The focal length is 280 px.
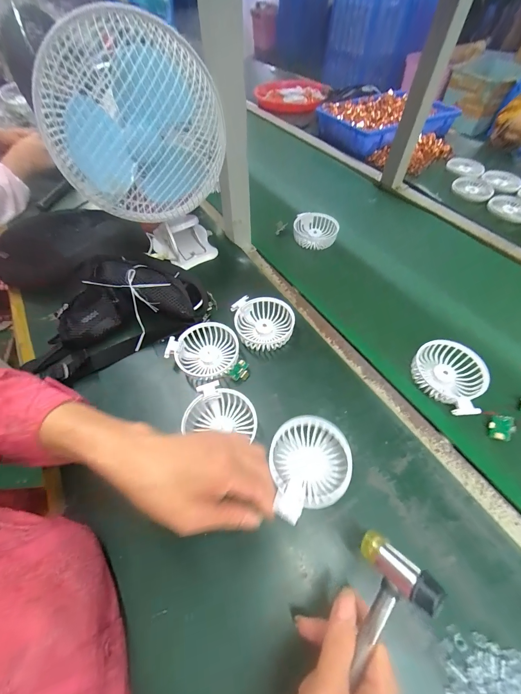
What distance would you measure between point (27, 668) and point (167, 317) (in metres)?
0.353

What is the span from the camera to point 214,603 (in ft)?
0.947

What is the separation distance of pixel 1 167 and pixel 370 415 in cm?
89.8

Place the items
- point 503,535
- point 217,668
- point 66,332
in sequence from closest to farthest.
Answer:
point 217,668 < point 503,535 < point 66,332

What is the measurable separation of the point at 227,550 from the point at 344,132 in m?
0.998

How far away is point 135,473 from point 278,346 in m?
0.256

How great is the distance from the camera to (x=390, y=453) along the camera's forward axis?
34.0 cm

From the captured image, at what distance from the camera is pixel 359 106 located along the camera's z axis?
0.817 metres

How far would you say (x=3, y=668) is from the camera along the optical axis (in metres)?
0.166

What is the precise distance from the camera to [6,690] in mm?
162

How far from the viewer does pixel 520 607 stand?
0.261 metres

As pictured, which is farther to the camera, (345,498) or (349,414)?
(349,414)

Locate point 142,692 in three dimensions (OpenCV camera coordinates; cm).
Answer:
(-10.6, 30.8, 24.9)

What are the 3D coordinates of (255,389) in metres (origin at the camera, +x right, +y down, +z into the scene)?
(-0.007, 0.061, 0.394)

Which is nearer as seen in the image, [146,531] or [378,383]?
[146,531]

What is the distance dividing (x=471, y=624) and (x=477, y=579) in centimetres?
3.7

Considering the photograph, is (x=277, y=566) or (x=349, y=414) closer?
(x=277, y=566)

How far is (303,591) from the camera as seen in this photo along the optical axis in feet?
0.945

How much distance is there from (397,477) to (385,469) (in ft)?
0.049

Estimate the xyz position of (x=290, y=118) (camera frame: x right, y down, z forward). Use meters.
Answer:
(0.095, -0.725, 0.886)

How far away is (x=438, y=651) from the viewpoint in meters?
0.249

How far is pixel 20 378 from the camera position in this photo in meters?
0.284

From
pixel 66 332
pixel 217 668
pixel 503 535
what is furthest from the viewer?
pixel 66 332
